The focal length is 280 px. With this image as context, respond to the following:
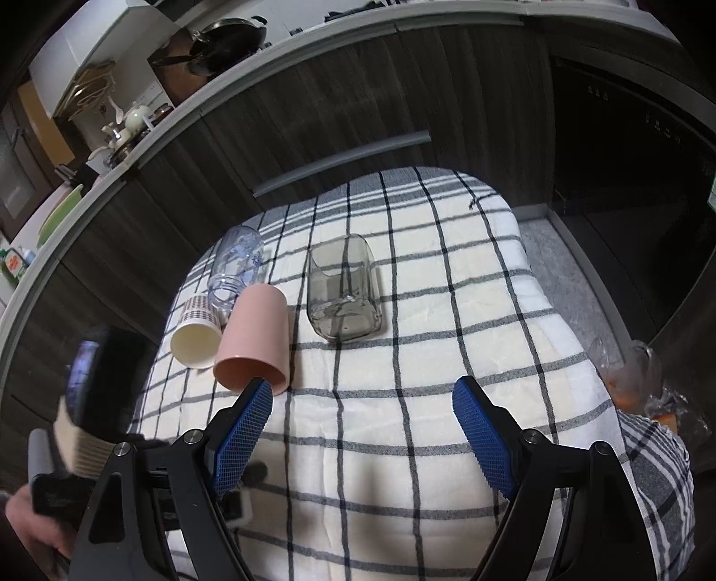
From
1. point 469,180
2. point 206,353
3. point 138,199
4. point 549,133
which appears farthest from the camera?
point 138,199

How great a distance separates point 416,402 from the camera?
215mm

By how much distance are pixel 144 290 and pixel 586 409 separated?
3.588 feet

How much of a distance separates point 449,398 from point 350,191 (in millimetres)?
382

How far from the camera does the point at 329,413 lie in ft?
0.77

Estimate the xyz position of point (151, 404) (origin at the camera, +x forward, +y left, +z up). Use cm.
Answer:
(31.6, 33.0, -15.1)

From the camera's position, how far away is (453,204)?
13.58 inches

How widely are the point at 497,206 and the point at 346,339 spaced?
10.24 inches

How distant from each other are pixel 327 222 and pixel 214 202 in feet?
2.21

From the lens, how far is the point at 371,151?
0.71 m

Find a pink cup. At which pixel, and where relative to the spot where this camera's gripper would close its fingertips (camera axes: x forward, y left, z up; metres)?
[255,340], offset (0.101, 0.096, 0.007)

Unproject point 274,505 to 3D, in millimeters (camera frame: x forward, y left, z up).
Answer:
(191, 78, -177)

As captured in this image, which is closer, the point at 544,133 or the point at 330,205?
the point at 330,205

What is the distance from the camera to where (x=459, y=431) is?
0.618 feet

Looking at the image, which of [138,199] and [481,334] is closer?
[481,334]

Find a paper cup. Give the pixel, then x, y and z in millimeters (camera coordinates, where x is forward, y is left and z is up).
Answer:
(197, 335), at (292, 201, -35)

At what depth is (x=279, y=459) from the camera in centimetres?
21.8

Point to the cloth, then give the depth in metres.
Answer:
[448,358], 0.229 metres

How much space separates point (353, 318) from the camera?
253 millimetres

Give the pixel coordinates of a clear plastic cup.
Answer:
(237, 268)

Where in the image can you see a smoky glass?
(343,291)

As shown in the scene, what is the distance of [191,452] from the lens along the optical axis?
0.06 metres
